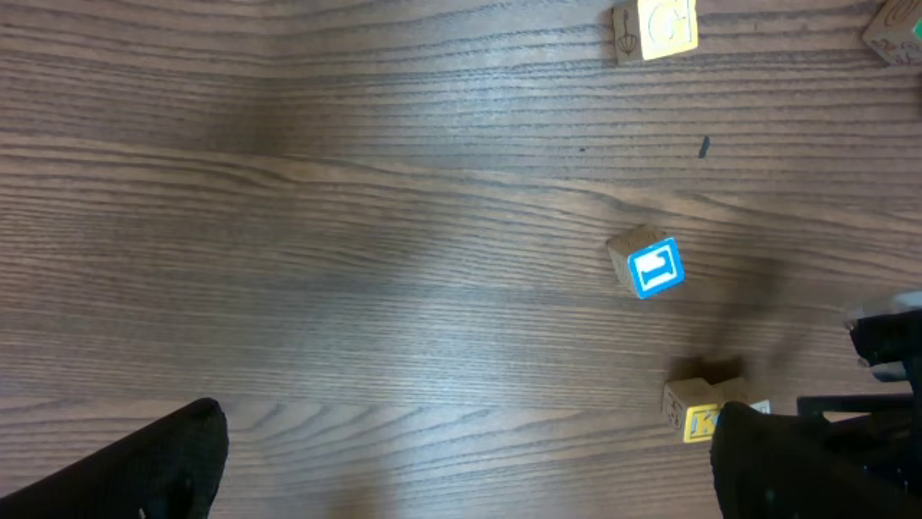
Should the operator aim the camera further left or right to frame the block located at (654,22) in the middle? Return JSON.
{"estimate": "right"}
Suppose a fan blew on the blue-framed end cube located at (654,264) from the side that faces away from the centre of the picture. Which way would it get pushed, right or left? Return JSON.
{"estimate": "left"}
